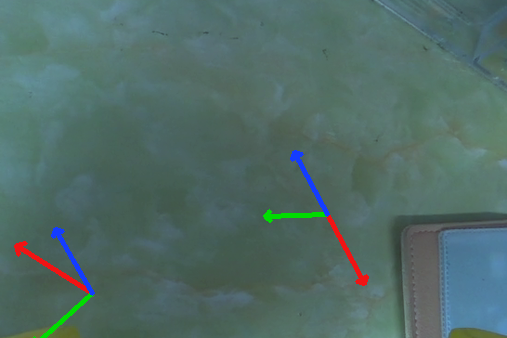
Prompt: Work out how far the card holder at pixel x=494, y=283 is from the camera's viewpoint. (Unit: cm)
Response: 16 centimeters

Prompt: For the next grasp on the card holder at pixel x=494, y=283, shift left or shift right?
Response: right

